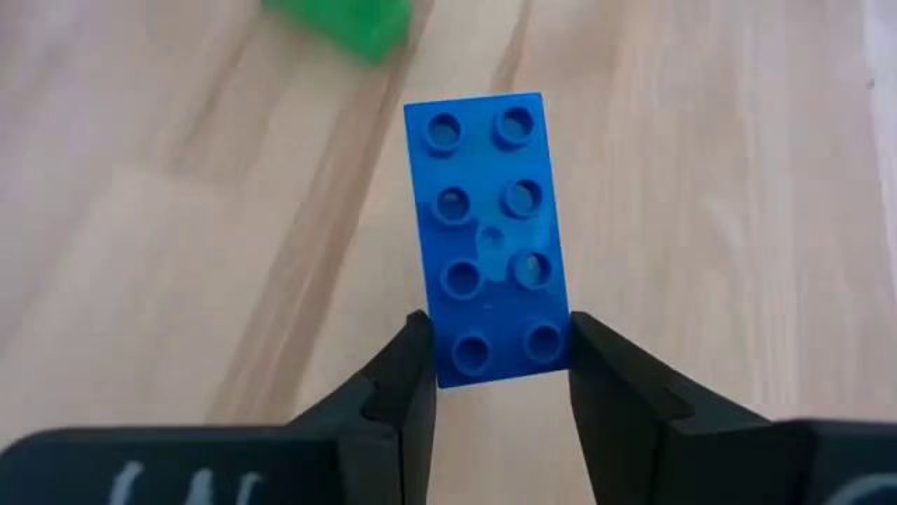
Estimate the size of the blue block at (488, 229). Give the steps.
Actual size: about 6.1 cm
Edges: (472, 98), (506, 378)
Size in the image = sqrt((506 - 472)^2 + (378 - 98)^2) = 282 px
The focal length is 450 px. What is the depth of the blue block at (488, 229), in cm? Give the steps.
Depth = focal length * actual size / size in the image = 450 * 6.1 / 282 = 9.7 cm
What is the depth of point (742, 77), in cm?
23.1
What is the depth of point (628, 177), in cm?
19.9
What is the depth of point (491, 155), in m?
0.098
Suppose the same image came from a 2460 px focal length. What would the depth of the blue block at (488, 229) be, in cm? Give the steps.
Depth = focal length * actual size / size in the image = 2460 * 6.1 / 282 = 53.2 cm
